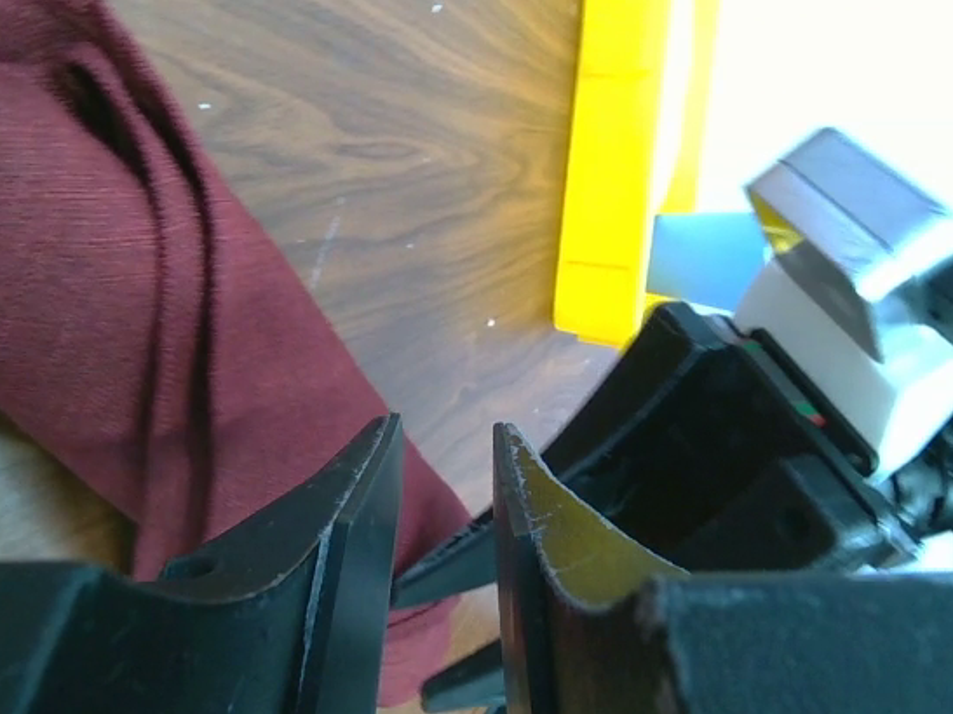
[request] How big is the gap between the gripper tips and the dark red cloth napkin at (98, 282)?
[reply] 2.9 inches in a straight line.
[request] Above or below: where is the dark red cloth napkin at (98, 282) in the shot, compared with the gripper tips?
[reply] In the shot, the dark red cloth napkin at (98, 282) is above the gripper tips.
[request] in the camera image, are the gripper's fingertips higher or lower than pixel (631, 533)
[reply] The gripper's fingertips are higher in the camera image.
